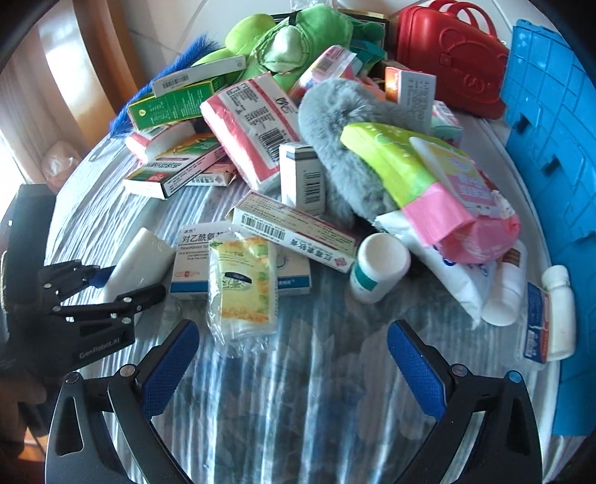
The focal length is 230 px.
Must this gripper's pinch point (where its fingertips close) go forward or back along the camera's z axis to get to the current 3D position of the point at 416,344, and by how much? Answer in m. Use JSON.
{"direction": "back", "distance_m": 0.046}

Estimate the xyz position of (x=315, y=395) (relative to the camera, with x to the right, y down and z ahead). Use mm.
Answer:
(16, 103, 144)

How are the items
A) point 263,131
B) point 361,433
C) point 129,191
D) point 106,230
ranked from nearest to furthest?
1. point 361,433
2. point 263,131
3. point 129,191
4. point 106,230

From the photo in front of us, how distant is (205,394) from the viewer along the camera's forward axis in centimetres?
14.9

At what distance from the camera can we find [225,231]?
0.202 meters

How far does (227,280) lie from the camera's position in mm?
151

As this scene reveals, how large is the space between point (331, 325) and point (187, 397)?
134 millimetres

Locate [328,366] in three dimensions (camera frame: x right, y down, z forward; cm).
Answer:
(2.6, 8.3, 15.5)

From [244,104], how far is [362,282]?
0.626ft

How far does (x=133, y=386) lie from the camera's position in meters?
0.058

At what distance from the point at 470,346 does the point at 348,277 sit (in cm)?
13.4

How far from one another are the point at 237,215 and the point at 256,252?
1.27 inches

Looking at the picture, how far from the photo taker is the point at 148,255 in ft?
0.572

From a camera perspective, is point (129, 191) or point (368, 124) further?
point (129, 191)

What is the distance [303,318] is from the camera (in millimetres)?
176

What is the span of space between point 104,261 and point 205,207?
0.522 feet

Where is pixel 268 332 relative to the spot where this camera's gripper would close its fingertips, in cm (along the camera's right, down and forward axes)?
(-1.8, 1.5, 1.6)

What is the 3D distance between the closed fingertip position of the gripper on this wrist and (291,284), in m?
0.048

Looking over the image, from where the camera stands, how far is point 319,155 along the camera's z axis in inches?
6.25

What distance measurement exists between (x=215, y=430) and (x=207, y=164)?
0.881 feet

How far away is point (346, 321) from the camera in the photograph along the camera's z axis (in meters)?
0.171

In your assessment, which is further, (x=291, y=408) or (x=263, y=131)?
(x=263, y=131)

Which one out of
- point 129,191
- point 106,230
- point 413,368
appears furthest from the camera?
point 106,230

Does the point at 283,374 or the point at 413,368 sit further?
the point at 283,374

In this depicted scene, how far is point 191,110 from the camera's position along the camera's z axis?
0.840ft

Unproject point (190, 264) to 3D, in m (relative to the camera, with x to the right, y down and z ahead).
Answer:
(-0.090, 0.009, 0.186)

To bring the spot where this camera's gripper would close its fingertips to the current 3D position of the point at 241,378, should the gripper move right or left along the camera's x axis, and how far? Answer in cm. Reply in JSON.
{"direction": "left", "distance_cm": 4.1}
